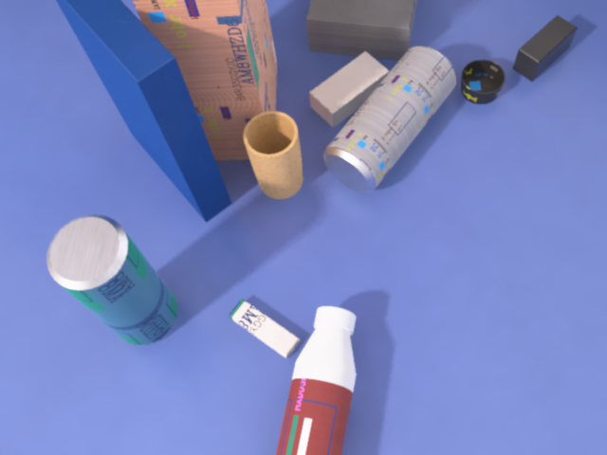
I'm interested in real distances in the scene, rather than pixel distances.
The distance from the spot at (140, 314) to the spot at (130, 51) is 18cm.
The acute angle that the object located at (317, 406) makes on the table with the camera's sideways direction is 78 degrees.
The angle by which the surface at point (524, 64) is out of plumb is 0 degrees.
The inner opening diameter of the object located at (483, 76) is 4cm.
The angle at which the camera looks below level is 64 degrees.
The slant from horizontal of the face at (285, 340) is 0 degrees.
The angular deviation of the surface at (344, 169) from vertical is 0 degrees.
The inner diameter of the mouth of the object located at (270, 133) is 4cm.
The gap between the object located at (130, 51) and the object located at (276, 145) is 3cm.
